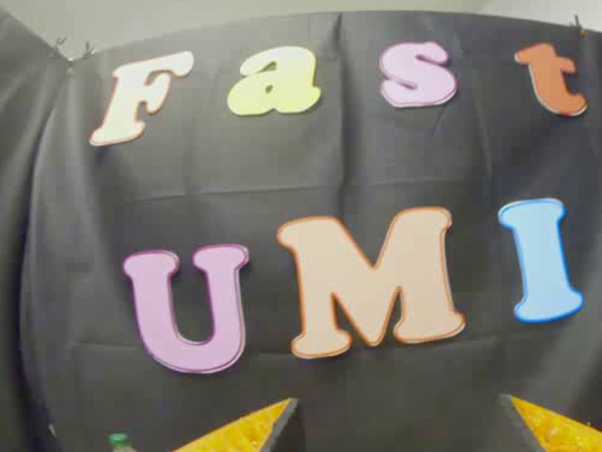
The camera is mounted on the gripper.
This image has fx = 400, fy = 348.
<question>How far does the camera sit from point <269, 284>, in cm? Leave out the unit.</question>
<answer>78.8</answer>
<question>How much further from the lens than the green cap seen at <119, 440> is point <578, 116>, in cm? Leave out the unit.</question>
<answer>24.6</answer>
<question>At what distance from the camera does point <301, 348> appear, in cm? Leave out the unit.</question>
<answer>75.1</answer>
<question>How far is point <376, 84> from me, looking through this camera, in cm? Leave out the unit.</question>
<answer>84.9</answer>
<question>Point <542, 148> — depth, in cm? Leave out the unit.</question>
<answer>77.5</answer>
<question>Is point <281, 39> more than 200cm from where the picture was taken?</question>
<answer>no</answer>
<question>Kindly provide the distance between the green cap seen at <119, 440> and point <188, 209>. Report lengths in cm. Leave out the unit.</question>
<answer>54.1</answer>
